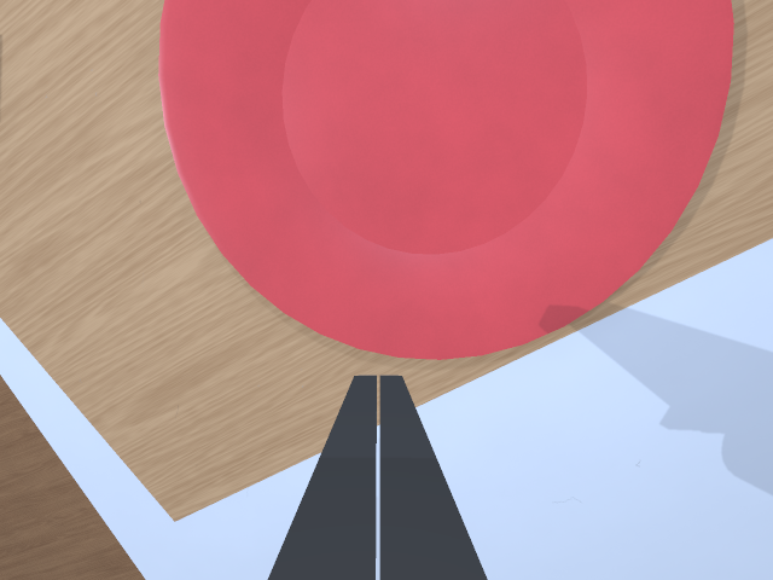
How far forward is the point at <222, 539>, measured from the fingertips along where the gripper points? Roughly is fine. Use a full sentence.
Along the gripper's pointing direction, the point at <222, 539> lies ahead of the fingertips by 6 cm.

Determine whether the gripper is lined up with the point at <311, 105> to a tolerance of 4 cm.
No.

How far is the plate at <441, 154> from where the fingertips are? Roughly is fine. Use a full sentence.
From the end effector fingertips to the plate at <441, 154> it is 12 cm.

